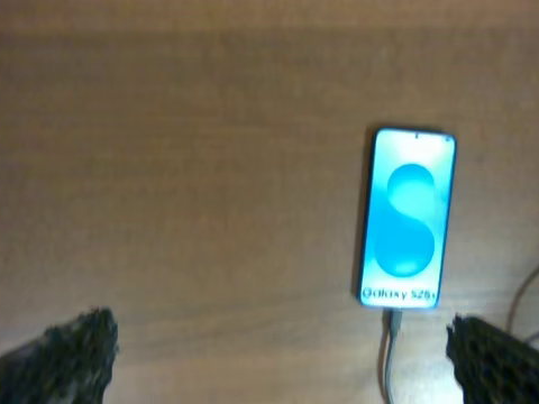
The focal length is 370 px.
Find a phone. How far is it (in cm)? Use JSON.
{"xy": [409, 186], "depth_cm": 32.5}
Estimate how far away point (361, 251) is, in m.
0.333
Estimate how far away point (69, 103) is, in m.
0.296
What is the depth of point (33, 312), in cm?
30.3
